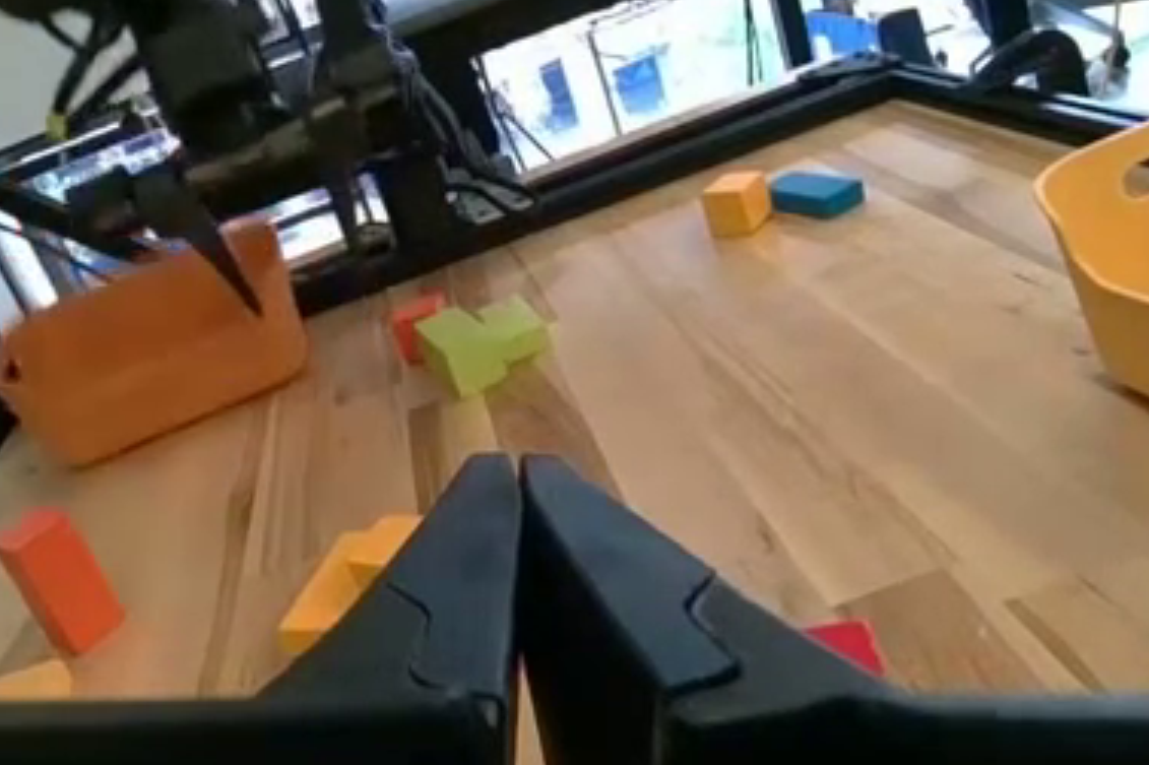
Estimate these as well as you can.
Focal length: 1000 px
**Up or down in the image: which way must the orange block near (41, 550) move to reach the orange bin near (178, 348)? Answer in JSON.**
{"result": "up"}

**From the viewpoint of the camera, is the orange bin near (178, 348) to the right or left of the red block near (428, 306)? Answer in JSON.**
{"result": "left"}

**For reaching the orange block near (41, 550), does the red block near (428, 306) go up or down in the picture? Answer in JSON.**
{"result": "down"}

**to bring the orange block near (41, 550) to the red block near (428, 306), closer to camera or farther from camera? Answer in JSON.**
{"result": "farther"}

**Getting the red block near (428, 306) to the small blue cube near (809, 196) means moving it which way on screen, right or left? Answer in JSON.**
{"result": "right"}

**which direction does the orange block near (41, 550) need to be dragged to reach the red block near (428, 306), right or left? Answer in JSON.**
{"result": "right"}

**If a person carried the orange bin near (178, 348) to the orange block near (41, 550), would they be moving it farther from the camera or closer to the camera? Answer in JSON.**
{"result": "closer"}

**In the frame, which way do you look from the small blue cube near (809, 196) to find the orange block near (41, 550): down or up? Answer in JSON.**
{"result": "down"}

